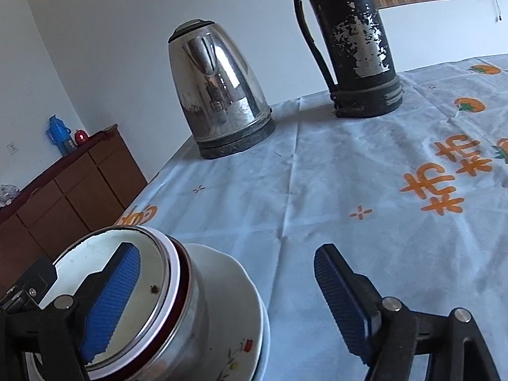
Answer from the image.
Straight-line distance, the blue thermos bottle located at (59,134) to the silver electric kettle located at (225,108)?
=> About 219.4 centimetres
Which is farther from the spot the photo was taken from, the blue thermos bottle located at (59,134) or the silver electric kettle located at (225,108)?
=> The blue thermos bottle
